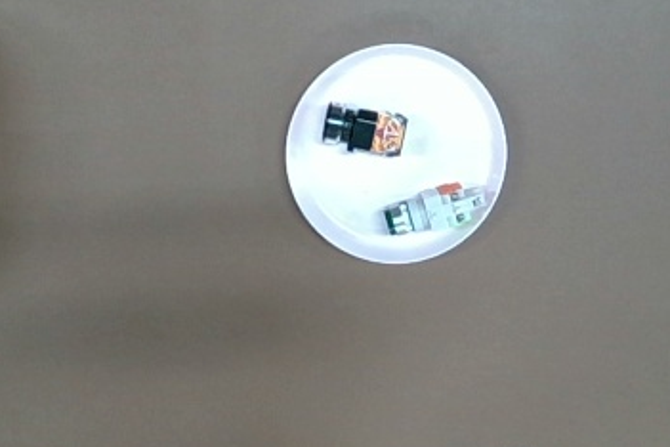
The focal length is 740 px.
<question>Let's figure out how wide the small white plate at pixel column 344, row 188 is. Measure in cm. Return JSON.</question>
<answer>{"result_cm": 18.6}</answer>
